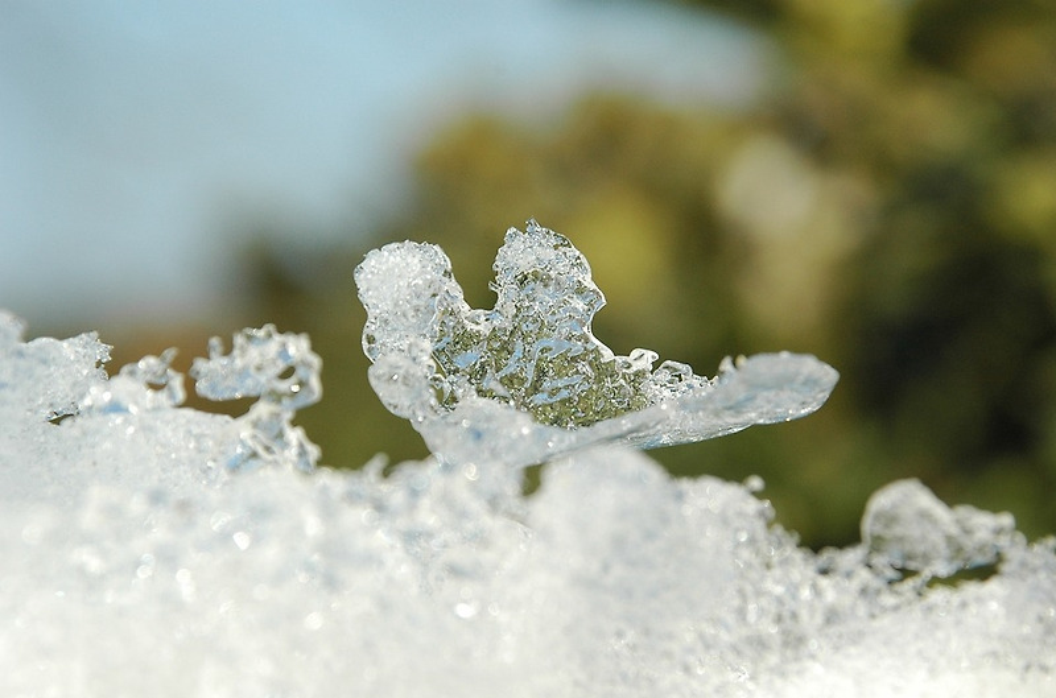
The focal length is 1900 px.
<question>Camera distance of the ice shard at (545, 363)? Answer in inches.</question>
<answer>It's about 6.8 in away.</answer>
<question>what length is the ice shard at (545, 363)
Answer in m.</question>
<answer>0.040 m end to end.</answer>
